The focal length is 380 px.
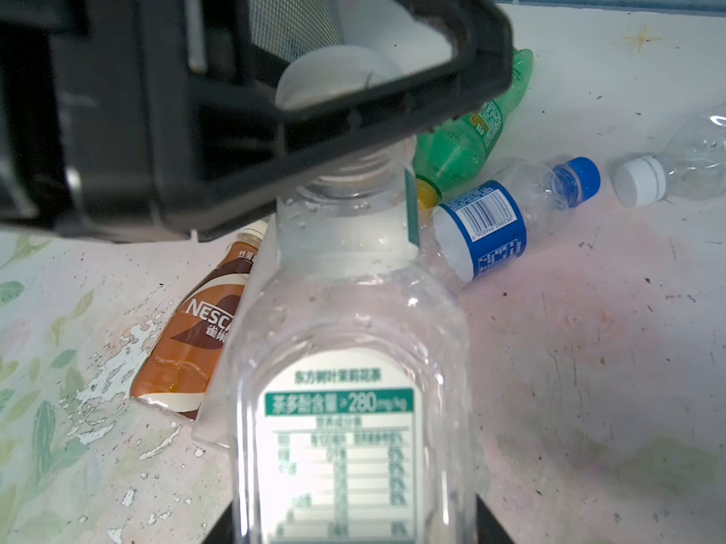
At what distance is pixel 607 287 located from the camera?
279 mm

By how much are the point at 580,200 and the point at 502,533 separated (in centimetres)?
26.6

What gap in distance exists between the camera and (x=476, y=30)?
85 millimetres

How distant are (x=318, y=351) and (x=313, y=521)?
2.8 cm

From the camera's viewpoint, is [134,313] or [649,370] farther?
[134,313]

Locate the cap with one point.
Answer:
(337, 76)

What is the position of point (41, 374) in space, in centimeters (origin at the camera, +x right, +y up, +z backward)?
(-31.3, -9.3, -34.9)

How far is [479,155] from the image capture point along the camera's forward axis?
304 mm

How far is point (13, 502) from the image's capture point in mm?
298

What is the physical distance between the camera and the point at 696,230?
0.28 m

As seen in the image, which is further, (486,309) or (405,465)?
(486,309)

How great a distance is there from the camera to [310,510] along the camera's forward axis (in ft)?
0.21

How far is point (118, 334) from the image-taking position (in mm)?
350

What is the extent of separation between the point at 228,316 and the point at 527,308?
222mm

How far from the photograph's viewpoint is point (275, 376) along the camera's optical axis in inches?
2.75

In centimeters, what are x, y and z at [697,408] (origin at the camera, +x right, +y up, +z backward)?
(20.6, -7.9, -23.5)

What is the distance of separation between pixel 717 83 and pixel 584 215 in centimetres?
16.2

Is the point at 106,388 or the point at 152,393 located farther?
the point at 106,388
